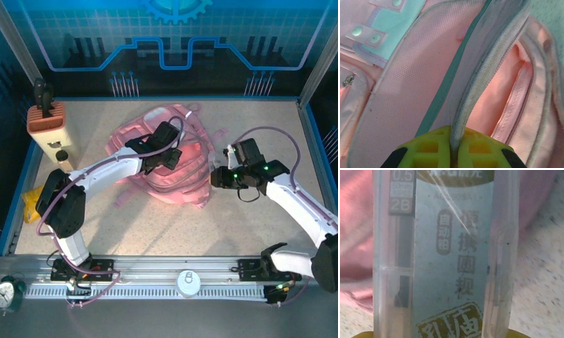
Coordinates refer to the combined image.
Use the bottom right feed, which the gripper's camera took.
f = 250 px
How far off is pixel (450,192) from whoever took this picture? [inches] Tell me briefly.
Estimated at 3.2 inches.
Compare the depth of pixel (409,290) and pixel (522,258); which is closer to the camera? Tell me briefly.
Pixel (409,290) is nearer the lens.
Give me the range from the camera to pixel (414,266). [inches] Tell me briefly.
I'd say 3.2 inches.
What's the straight distance from pixel (450,192) over to pixel (409,290)? [inches] Tell me briefly.
Best guess: 1.4 inches.
depth from camera for pixel (439,244)
[inches] Tell me briefly.
3.2 inches from the camera.
Report the depth value at pixel (446,187). [inches] Tell me briefly.
Depth: 3.2 inches.
